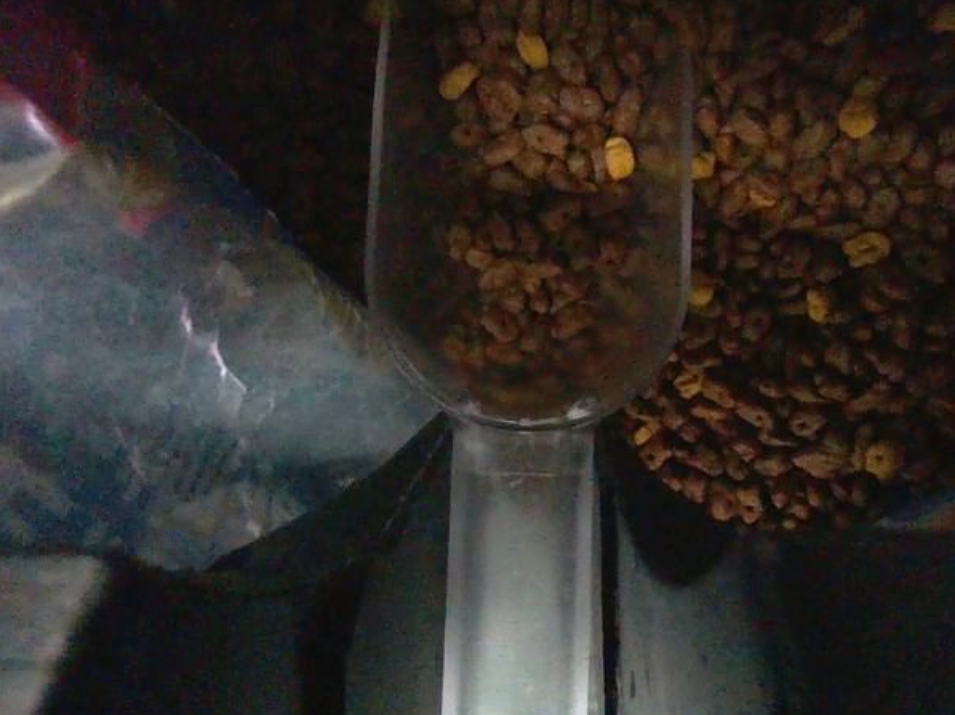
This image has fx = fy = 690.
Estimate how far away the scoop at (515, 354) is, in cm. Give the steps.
Actual span ≈ 4.9 cm
Edge pixels: (392, 349), (663, 360)
Apparent span = √((663 − 392)² + (360 − 349)²) = 271 px
Depth = focal length × actual span / apparent span = 690 × 4.9 / 271 = 12.5 cm
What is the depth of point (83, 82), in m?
0.12
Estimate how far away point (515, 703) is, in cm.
12.0
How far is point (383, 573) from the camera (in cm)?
7.8
